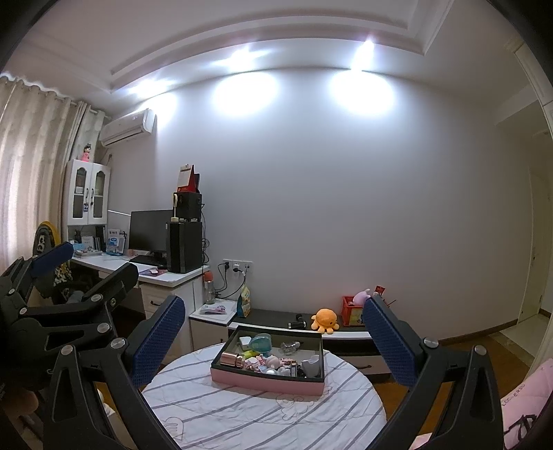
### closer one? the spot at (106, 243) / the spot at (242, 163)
the spot at (242, 163)

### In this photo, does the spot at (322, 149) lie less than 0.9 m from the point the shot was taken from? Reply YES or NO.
NO

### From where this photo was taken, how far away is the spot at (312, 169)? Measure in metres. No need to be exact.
1.5 m

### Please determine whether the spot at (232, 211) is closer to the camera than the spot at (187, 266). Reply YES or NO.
NO

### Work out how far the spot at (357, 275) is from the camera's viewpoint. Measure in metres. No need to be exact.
1.5 m

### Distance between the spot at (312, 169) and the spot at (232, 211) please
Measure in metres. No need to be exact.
0.7 m

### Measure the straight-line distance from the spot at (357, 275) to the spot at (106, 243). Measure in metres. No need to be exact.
2.6 m

